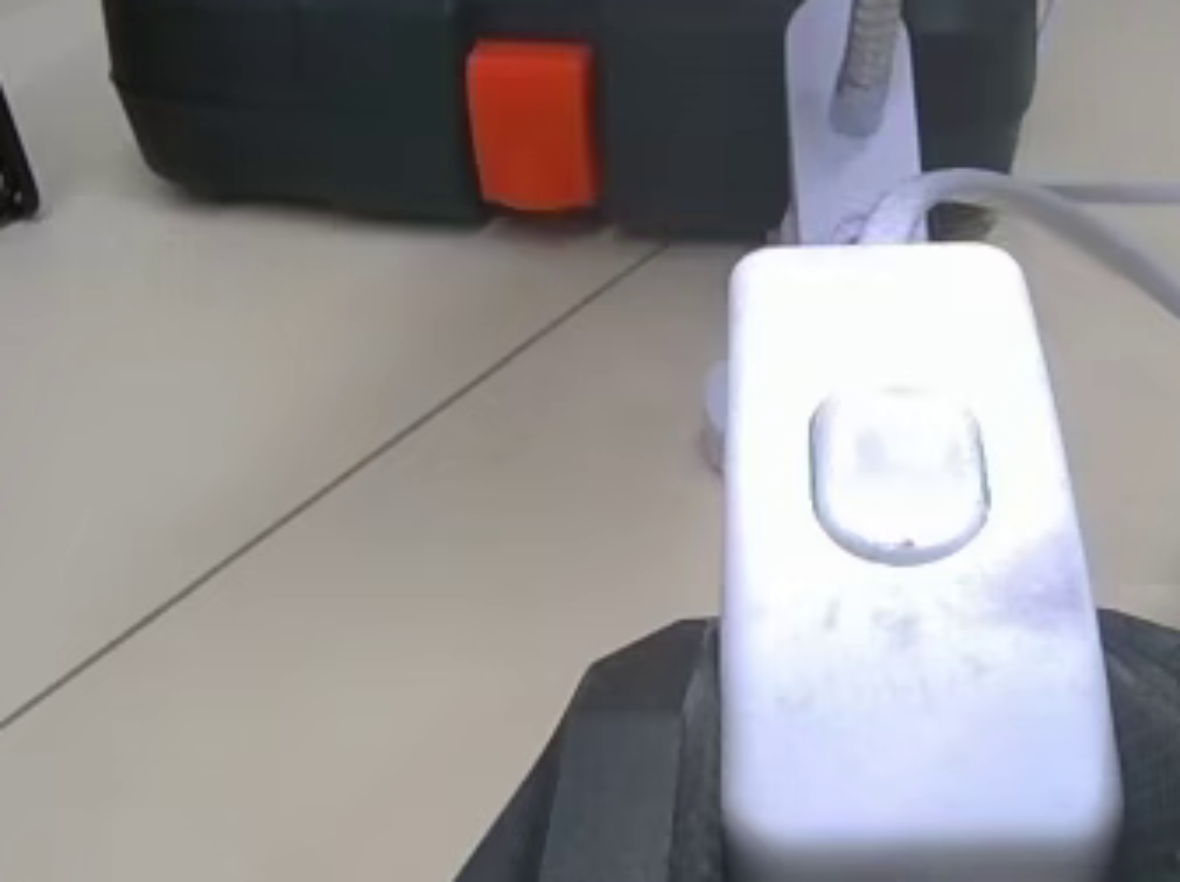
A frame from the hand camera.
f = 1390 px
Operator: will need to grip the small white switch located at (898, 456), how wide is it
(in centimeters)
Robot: 1.1
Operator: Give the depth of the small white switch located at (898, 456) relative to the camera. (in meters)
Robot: 0.093
